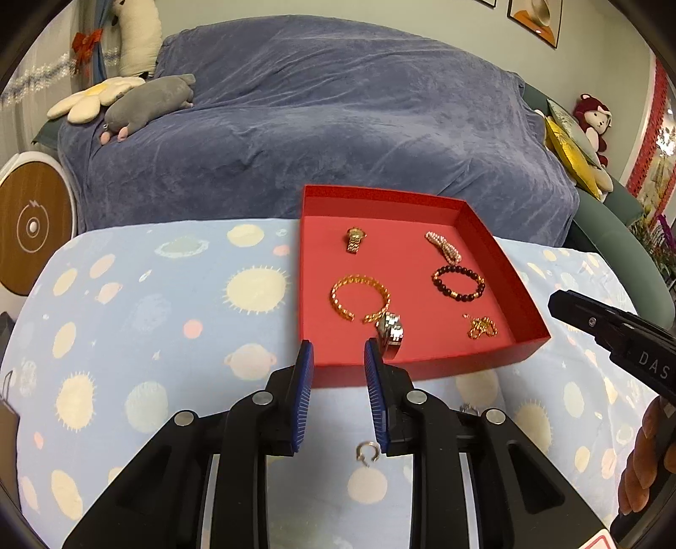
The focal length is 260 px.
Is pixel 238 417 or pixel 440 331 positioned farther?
pixel 440 331

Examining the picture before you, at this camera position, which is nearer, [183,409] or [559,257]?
[183,409]

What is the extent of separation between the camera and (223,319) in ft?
0.748

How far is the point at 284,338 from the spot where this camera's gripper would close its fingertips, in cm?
10.7

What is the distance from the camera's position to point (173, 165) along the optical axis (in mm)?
632

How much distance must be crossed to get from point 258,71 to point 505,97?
50.34 inches

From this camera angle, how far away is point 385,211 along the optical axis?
355mm

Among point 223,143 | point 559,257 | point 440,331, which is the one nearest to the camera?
point 440,331

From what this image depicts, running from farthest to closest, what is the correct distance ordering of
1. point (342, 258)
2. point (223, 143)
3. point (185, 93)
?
1. point (185, 93)
2. point (223, 143)
3. point (342, 258)

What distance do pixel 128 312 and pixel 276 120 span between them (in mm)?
735

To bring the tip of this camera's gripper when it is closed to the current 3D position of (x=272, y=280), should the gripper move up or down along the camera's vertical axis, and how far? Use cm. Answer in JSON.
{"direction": "up", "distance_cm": 3.9}

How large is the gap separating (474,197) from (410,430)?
90.2 cm

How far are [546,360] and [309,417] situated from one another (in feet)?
0.909

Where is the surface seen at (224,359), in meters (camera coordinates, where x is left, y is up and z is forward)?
(0.099, -0.065, 0.203)

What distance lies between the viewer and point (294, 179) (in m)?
0.716

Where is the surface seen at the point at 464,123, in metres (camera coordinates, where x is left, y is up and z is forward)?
(-0.549, 0.706, 0.900)

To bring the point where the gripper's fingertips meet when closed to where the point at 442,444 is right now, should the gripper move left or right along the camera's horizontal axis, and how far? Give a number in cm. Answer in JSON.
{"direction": "right", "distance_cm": 2.7}

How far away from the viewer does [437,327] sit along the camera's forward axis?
252mm

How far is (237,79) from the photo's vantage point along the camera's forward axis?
2.727 feet

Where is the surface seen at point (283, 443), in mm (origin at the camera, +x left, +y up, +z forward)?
(16, -46, 64)

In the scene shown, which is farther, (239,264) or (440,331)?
(239,264)

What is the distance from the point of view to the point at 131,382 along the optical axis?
0.167 metres

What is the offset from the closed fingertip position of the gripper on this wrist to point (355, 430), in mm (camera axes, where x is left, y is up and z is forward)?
(-13, -78, 48)

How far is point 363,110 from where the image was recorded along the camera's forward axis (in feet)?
2.758

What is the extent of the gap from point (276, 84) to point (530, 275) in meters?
1.111

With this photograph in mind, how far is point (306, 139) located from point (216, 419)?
0.750 metres

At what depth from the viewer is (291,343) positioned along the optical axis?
223 millimetres
